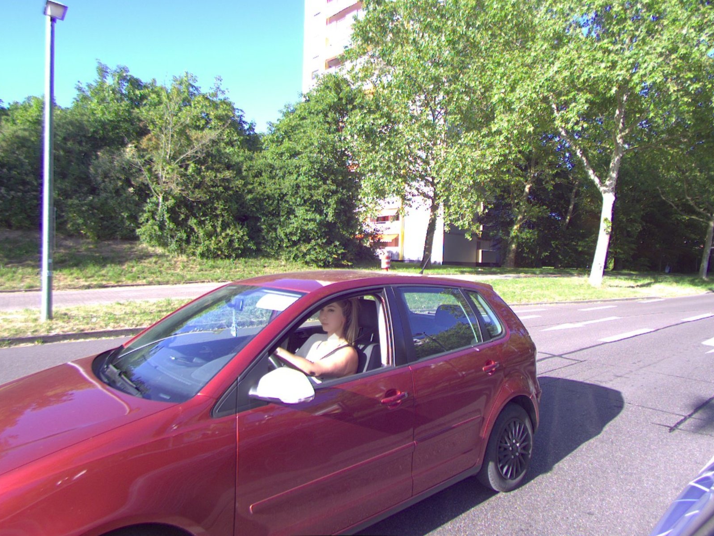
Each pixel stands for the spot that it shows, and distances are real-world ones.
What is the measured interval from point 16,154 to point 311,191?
13.0 m

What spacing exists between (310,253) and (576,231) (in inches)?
1184

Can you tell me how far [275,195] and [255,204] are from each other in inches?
42.4

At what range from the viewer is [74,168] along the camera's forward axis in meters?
18.9

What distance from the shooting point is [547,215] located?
39.6 m

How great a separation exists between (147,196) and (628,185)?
4323 cm

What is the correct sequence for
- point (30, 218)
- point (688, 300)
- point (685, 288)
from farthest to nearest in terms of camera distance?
point (685, 288) > point (688, 300) > point (30, 218)

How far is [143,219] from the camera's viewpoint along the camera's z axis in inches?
714

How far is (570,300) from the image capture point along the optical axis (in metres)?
17.8

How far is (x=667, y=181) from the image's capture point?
35.1 metres

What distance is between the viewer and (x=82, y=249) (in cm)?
1744

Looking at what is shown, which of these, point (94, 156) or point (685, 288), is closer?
point (94, 156)

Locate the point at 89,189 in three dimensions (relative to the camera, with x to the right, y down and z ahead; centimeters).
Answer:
(-1178, -333, 1918)

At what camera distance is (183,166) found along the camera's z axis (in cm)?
2028

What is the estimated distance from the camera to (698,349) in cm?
820

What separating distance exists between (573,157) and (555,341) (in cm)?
2265

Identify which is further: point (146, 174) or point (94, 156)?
point (94, 156)

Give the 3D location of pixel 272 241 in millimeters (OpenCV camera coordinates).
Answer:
(-4223, -1253, 21878)

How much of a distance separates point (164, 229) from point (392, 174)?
1078cm

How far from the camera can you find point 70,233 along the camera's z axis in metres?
18.3

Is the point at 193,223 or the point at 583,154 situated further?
the point at 583,154

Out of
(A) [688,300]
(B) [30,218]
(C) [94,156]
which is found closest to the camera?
(B) [30,218]

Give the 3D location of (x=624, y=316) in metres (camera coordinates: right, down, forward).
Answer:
(7.86, 1.37, 13.23)
